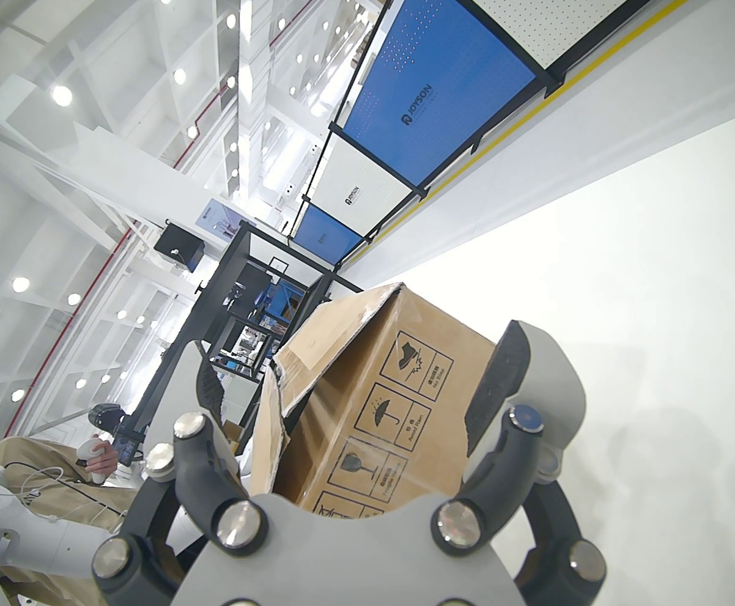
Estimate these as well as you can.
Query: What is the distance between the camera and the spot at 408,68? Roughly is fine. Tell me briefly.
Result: 2.1 meters.
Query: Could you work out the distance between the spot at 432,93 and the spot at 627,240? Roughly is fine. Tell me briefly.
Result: About 2.5 meters, straight-line.
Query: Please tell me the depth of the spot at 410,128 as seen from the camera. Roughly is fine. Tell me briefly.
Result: 2.6 meters.
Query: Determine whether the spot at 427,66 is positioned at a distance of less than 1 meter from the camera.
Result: nope
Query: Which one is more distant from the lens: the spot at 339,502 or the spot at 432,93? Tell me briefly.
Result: the spot at 432,93
